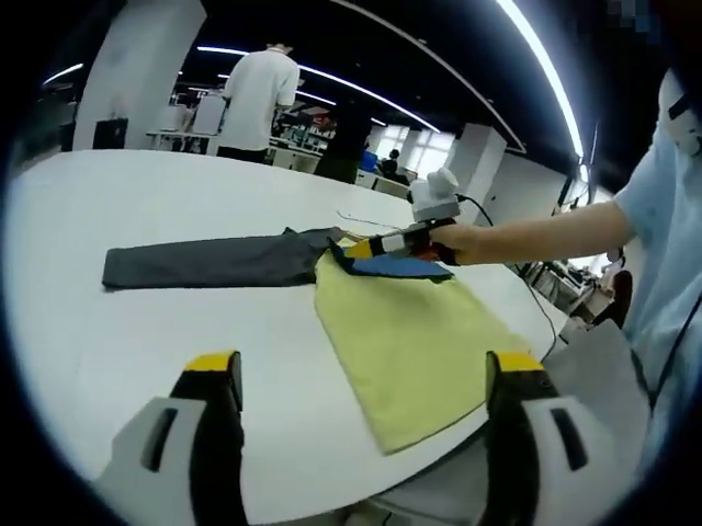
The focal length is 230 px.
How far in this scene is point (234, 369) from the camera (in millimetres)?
82

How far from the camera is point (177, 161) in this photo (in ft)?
2.04

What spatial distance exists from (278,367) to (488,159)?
5045mm

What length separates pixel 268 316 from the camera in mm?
230

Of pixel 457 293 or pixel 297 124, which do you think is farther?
pixel 297 124

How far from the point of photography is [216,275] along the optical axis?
0.799 feet

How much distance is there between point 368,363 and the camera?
0.22 metres

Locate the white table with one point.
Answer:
(132,329)

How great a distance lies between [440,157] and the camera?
5350 mm

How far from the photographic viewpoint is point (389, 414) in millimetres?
171

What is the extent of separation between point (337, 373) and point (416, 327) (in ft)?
0.47

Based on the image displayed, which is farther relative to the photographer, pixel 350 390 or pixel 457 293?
pixel 457 293

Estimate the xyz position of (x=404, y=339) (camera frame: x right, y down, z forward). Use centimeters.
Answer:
(5.4, 10.2, 27.2)

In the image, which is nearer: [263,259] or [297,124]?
[263,259]

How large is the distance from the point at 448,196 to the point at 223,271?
328mm

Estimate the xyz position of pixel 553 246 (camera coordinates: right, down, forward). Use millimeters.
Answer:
(268, -16, 239)

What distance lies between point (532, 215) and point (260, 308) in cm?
526.4

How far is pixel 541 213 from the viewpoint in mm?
3678
